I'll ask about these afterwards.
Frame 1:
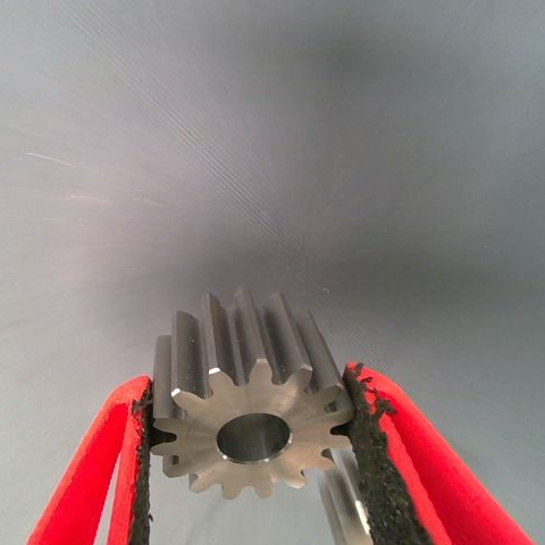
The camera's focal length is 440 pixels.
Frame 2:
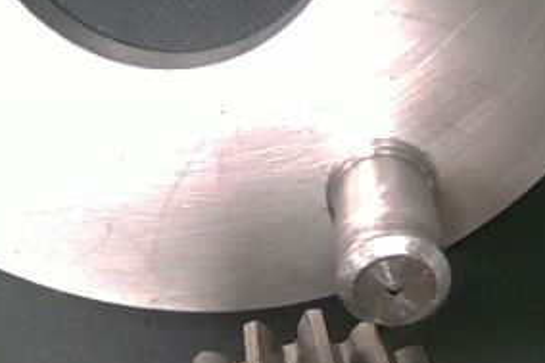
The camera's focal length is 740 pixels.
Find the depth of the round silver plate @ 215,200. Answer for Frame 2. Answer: 11.6 cm
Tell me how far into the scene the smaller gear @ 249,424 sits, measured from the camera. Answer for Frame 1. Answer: 9.2 cm
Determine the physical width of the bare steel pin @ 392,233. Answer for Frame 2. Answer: 1.4 cm
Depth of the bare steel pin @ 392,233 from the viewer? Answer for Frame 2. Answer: 9.3 cm
